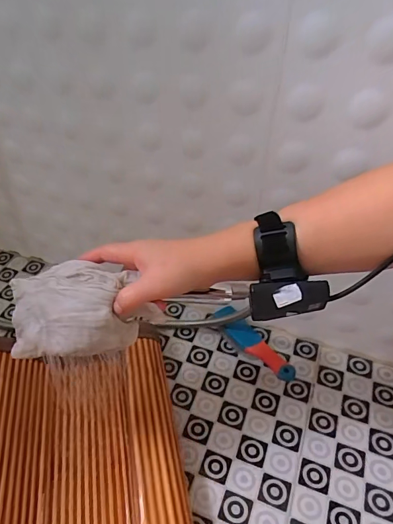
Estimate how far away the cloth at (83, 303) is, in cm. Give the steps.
Opposite edges: (12, 321), (140, 321)
True size ≈ 13.0 cm
Size in pixels = 140 − 12 = 128 px
Focal length ≈ 400 px
Depth = focal length × true size ÷ size in pixels = 400 × 13.0 ÷ 128 = 40.6 cm
